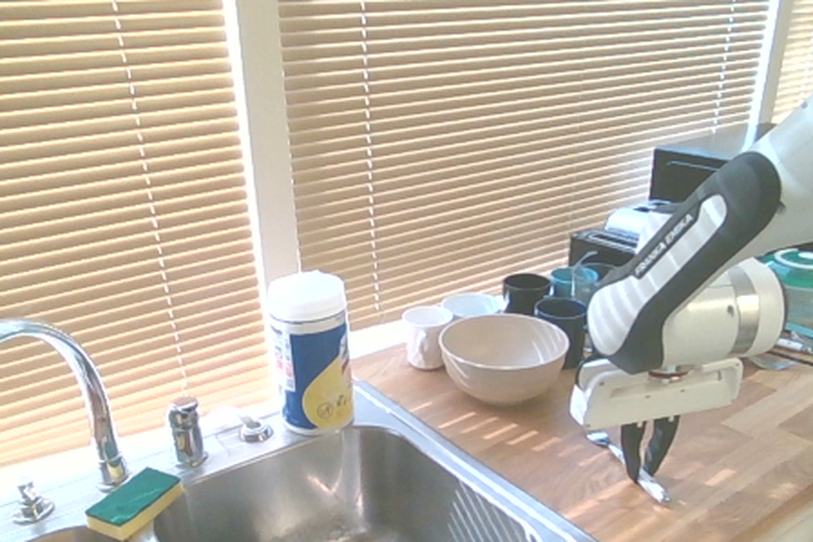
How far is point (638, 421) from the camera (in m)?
0.840
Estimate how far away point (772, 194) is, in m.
0.502
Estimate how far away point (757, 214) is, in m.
0.509
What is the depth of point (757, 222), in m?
0.512
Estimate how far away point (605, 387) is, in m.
0.799
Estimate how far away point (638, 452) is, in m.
0.861
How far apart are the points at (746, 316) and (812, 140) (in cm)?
20.5
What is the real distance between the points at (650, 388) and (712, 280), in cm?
27.5
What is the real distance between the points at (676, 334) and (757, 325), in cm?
8.1
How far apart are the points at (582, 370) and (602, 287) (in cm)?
15.2
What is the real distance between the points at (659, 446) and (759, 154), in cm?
44.8
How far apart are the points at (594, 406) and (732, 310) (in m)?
0.205
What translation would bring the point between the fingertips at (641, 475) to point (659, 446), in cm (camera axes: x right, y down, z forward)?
0.9, -4.1, -3.0
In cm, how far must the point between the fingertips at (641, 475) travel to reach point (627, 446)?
6.1
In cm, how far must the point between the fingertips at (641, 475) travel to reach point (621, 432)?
7.5
